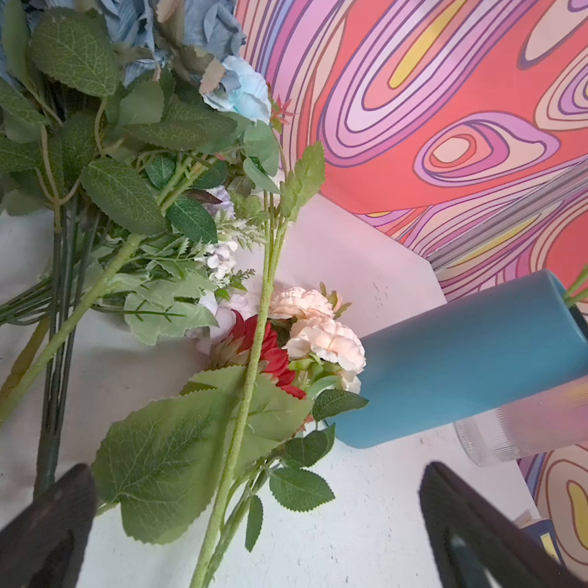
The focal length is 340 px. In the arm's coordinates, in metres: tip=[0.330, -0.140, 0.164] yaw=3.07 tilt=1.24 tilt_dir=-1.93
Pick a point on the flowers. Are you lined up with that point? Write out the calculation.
Flowers: at (63, 334)
Where the gripper would land if lowered straight down: (80, 536)
Error right in the image ≈ -0.050 m
Error up in the image ≈ 0.068 m
Image right, in the arm's axes = (cos(yaw), sin(yaw)) = (cos(3.07), sin(3.07)) = (-0.997, 0.072)
Image up, in the arm's axes = (-sin(yaw), cos(yaw)) = (-0.072, -0.997)
Move = error right × image right + error up × image up = -0.050 × (-0.997, 0.072) + 0.068 × (-0.072, -0.997) = (0.045, -0.071) m
Target = tip + move = (0.330, -0.140) + (0.045, -0.071) = (0.375, -0.211) m
Length of the move = √(0.045² + (-0.071)²) = 0.084 m
Lined up (within 0.02 m)? 0.084 ≥ 0.02, so no
